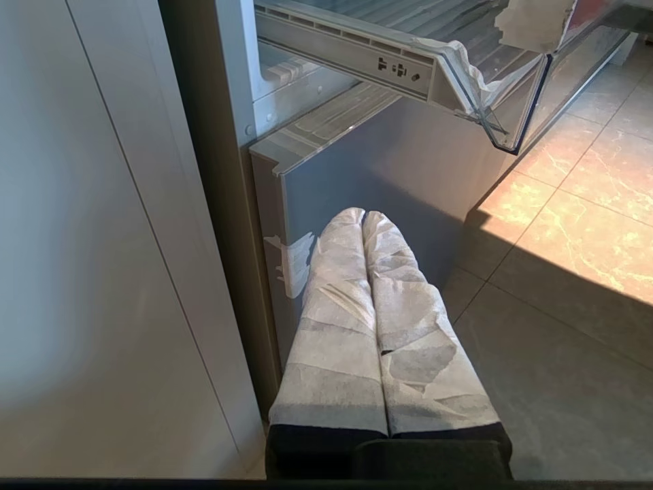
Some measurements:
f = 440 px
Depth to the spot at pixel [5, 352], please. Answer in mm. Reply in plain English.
The distance from the camera to the spot at pixel [5, 352] is 369 millimeters.
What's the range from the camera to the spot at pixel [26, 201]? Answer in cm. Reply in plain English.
Looking through the camera, the spot at pixel [26, 201] is about 32.6 centimeters away.
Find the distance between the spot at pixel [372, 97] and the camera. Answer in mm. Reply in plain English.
The estimated depth of the spot at pixel [372, 97] from the camera is 530 millimeters.
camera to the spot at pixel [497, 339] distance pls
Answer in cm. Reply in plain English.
The spot at pixel [497, 339] is at a depth of 123.8 centimeters.
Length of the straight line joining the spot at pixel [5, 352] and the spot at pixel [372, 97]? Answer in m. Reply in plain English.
Measured point to point, the spot at pixel [5, 352] and the spot at pixel [372, 97] are 0.448 meters apart.
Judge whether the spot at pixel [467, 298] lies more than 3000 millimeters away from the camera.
no
